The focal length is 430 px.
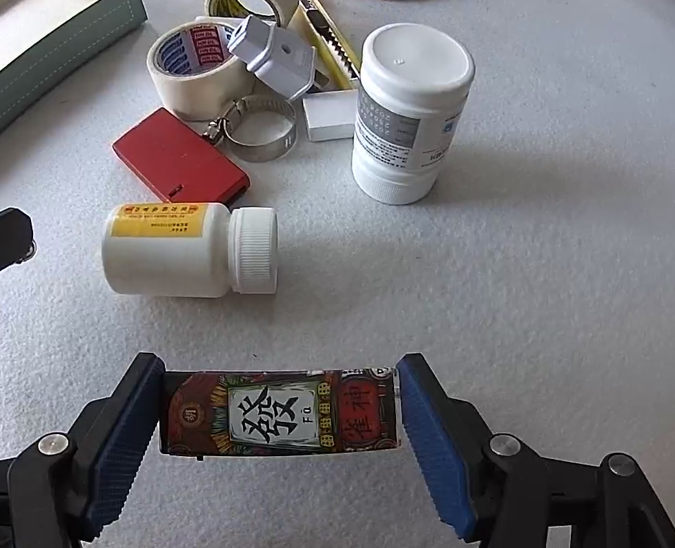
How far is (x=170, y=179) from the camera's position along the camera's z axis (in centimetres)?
17.2

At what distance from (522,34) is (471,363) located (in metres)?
0.229

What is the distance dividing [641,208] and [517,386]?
0.434 ft

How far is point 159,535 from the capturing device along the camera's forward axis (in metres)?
0.126

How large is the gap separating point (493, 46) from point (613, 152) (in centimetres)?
10.0

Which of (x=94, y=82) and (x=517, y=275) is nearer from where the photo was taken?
(x=517, y=275)

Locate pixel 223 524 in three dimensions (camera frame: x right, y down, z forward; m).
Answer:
(-0.038, 0.091, 0.130)

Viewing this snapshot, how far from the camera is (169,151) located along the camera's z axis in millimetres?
178

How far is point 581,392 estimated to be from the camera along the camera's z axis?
0.156 m

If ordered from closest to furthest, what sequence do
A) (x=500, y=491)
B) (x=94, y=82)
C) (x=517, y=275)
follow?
1. (x=500, y=491)
2. (x=517, y=275)
3. (x=94, y=82)

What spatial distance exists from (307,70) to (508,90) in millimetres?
120

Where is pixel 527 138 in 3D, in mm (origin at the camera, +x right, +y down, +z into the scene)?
(104, -70, 204)

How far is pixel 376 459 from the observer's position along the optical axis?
0.144m

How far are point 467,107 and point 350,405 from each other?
0.172m

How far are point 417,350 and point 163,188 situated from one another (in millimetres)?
125

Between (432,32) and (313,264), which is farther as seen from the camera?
(313,264)

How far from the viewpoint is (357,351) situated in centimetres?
15.9

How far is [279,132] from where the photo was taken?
19.2 cm

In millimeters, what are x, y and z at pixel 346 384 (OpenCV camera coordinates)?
(3, 30, 113)

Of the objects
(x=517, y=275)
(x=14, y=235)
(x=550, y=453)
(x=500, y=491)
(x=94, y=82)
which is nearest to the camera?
(x=500, y=491)

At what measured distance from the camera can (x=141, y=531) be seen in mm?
125

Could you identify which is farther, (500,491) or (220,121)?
(220,121)

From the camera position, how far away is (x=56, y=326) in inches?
6.06
